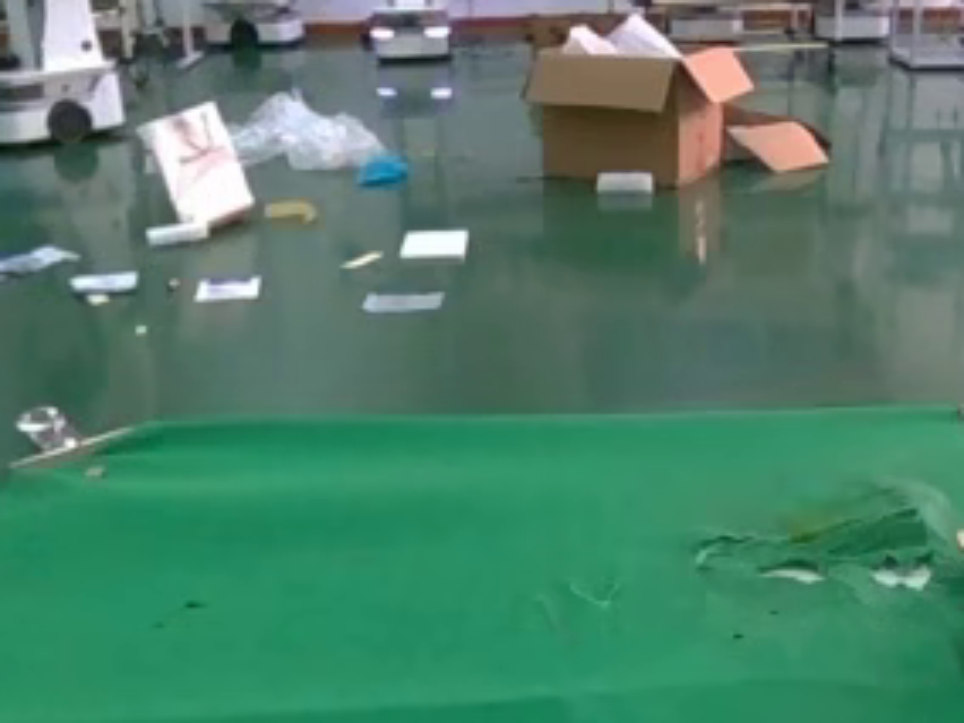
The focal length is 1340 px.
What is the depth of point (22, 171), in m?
4.355
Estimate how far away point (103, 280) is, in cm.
342.4
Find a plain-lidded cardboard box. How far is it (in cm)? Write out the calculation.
Position in the image: (616, 113)
Edge pixels: (541, 120), (721, 116)
Apparent span = sqrt((721 - 541)^2 + (120 - 116)^2) = 180 px
Physical span: about 54.5 cm
Distance from the camera = focal length * physical span / apparent span = 1340 * 54.5 / 180 = 405.7 cm
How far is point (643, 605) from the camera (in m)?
0.614
